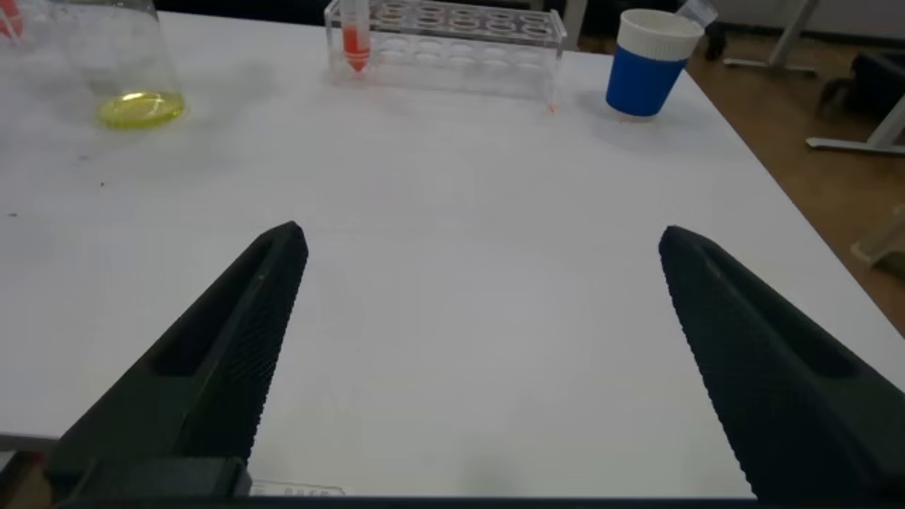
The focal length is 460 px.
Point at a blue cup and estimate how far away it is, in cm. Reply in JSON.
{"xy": [658, 37], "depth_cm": 41.7}
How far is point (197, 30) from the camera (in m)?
0.573
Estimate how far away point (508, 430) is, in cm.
23.1
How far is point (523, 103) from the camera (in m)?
0.495
